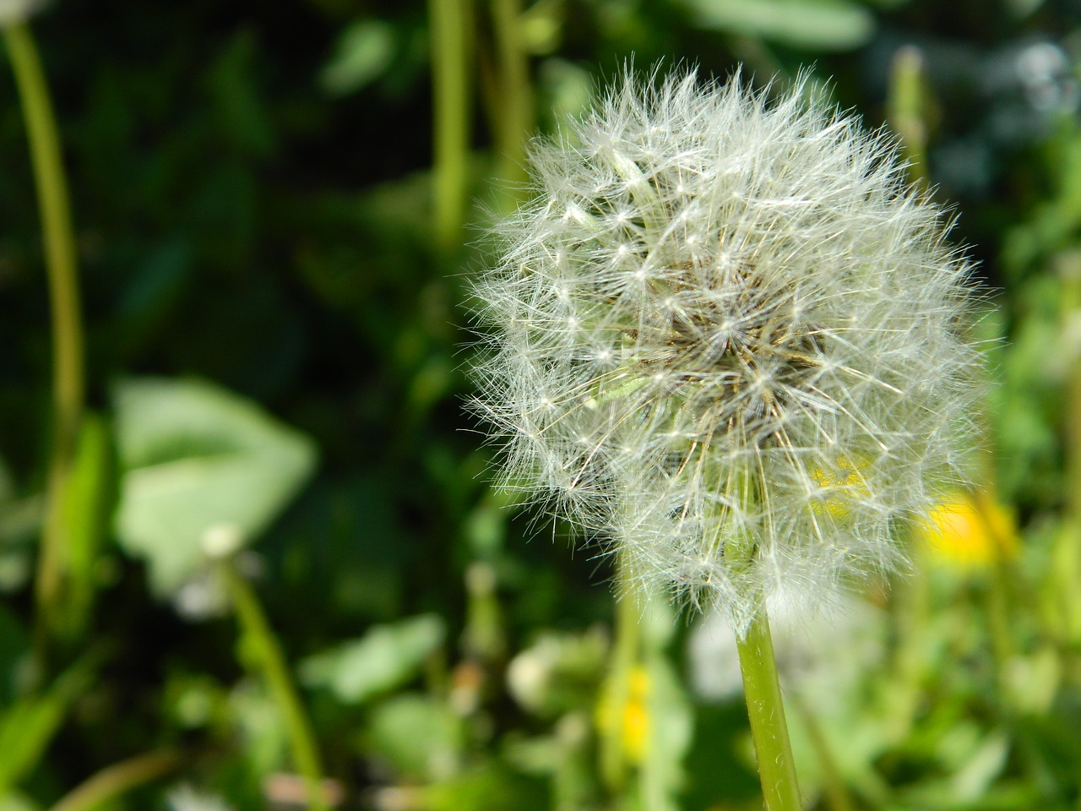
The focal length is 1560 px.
**Which is further off, the green flower stem at (620,687) or the surface at (741,459)?**
The green flower stem at (620,687).

**the camera and the sunlit leaf at (199,471) more than 5 in apart? (Y/N)**
Y.

**How far is the blurred green leaf at (85,524) from me, looking through this camera?**
9.9 in.

**Which is the more faraway one, the surface at (335,336) or the surface at (881,222)?**
The surface at (335,336).

**quick q: the surface at (226,665) under 4.3 in from the cam? (Y/N)**
N.

**Between the surface at (741,459) and the green flower stem at (620,687), what's the distance?**
2.9 in.

